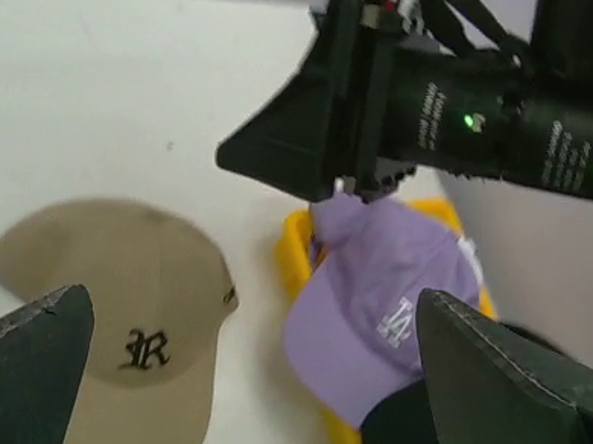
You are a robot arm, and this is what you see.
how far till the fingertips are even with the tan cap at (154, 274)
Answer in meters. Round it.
0.21 m
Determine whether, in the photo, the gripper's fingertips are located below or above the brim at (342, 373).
above
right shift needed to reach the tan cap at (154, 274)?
no
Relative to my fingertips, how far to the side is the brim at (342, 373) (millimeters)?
right: 70 mm
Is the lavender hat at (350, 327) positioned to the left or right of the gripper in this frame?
right
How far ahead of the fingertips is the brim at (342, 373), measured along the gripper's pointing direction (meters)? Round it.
0.17 m
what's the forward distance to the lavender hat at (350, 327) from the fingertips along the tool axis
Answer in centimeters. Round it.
21 cm
